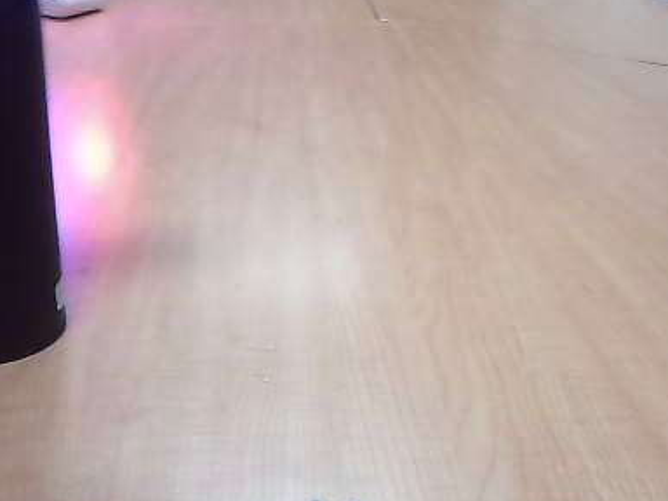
Prompt: How far away from the viewer does the point at [639, 94] sit? Measure in metres. Number only.
Response: 0.954

Prompt: What distance is the point at [388, 273] from the camera at? Measure in metres. Number only.
Response: 0.498

Prompt: When you look at this picture and think about how far things are from the camera, which would you say is nearer, the point at [220, 106] or the point at [53, 371]?
Response: point at [53, 371]

Prompt: Find the distance between the point at [360, 30] and the point at [53, 371]. Measure in metres. Number only.
Response: 0.900

Prompt: The point at [388, 273] and the point at [98, 6]: distance? Measure in metres. Number only.
Response: 0.867

Prompt: The point at [239, 18] and the point at [220, 106]: distance? Measure in metres. Number only.
Response: 0.451

